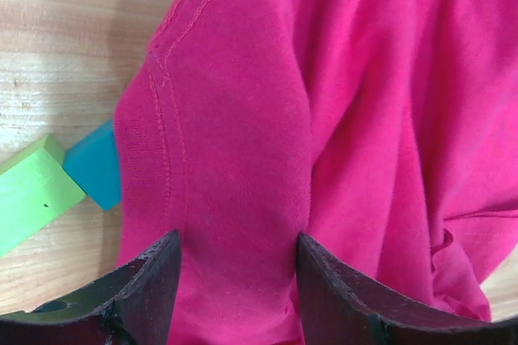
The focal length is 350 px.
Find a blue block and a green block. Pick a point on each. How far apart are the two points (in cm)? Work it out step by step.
Blue block: pixel (94, 163), depth ~ 13.6 cm
Green block: pixel (3, 204), depth ~ 13.1 cm
Gap across the image ~ 3.6 cm
Depth gap = 13.6 - 13.1 = 0.5 cm
Distance = sqrt(gap across the image**2 + depth gap**2) = sqrt(3.6**2 + 0.5**2) = 3.6 cm
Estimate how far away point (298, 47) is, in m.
0.16
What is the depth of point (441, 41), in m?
0.18
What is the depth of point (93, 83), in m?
0.15
